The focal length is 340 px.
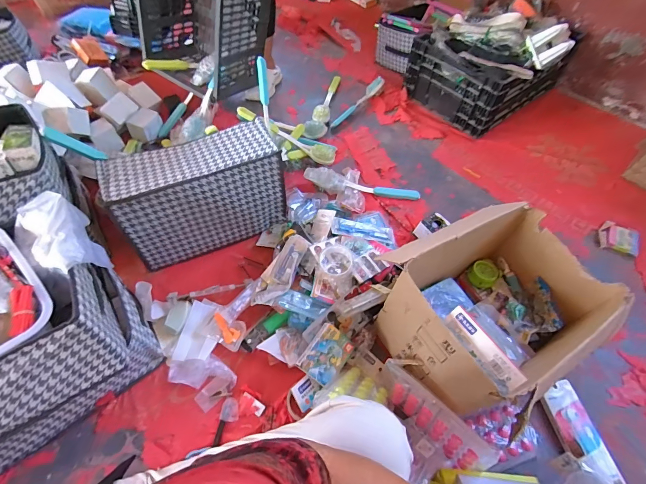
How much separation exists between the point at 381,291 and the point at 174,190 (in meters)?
0.528

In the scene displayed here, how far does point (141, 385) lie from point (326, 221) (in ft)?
1.942

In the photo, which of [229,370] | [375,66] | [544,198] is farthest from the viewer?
[375,66]

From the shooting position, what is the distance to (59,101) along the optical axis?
1122mm

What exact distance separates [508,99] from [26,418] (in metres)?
1.556

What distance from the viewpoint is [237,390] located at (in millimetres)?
771

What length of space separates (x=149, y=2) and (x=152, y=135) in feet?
1.453

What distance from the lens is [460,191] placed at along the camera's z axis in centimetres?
117.1

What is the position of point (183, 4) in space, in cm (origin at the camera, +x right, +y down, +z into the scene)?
(-53.4, -91.5, 131.0)

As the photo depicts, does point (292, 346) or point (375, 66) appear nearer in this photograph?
point (292, 346)

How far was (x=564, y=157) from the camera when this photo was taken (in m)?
1.261

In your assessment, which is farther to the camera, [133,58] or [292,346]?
[133,58]

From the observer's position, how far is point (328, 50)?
165.5 cm

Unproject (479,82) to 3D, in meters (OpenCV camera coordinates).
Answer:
(0.538, -0.551, 1.177)

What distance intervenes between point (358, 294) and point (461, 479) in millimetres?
396

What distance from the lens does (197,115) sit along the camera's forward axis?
45.96 inches

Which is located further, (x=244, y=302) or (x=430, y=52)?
(x=430, y=52)

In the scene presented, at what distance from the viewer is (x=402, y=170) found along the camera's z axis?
47.83 inches

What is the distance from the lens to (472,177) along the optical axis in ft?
3.972

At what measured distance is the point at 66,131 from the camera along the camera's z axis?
1.039 metres

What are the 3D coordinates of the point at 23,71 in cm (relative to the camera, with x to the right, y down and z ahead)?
(-104.4, -59.6, 118.7)

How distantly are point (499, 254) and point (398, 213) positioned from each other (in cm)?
31.8

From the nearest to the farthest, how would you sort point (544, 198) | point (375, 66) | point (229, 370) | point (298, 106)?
point (229, 370)
point (544, 198)
point (298, 106)
point (375, 66)
